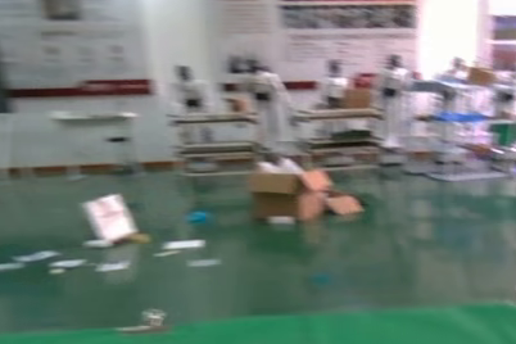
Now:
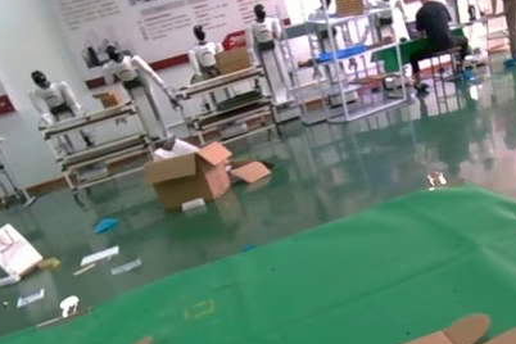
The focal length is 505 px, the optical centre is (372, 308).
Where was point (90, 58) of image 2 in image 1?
[232, 65]
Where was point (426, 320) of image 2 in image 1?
out of view
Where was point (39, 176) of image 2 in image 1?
[156, 155]
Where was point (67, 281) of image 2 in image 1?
[149, 261]
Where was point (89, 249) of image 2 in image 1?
[177, 235]
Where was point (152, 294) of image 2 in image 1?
[229, 331]
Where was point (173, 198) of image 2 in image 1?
[266, 209]
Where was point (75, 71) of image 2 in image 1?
[216, 73]
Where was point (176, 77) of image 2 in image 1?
[302, 100]
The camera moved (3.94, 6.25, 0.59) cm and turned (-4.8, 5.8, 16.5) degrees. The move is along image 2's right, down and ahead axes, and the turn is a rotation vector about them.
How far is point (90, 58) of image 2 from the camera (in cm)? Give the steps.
Same point in image 1: (232, 65)
Lens distortion: small
With the camera's turn undone = (232, 65) rotated by (4.8, -5.8, -16.5) degrees = (92, 62)
Disparity in y = 62 - 58 = 4 px, too small to triangulate
Depth ≈ 583.0 cm
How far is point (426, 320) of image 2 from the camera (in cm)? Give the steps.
Same point in image 1: out of view, so can't triangulate
Depth ≈ 47.7 cm
